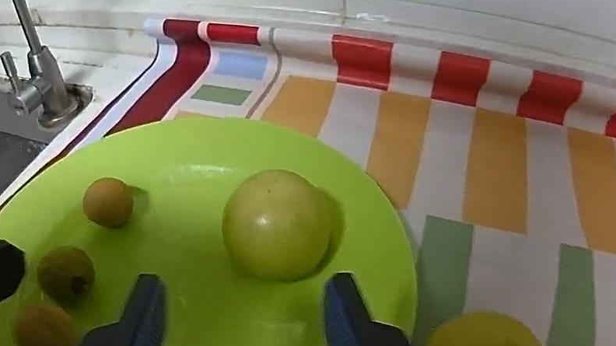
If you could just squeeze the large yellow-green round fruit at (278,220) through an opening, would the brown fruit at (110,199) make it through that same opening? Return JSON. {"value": "yes"}
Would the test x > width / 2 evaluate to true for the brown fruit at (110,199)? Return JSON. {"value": "no"}
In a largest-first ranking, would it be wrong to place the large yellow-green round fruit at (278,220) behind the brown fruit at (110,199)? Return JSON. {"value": "yes"}
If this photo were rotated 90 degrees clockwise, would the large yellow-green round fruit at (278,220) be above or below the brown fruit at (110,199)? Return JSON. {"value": "below"}
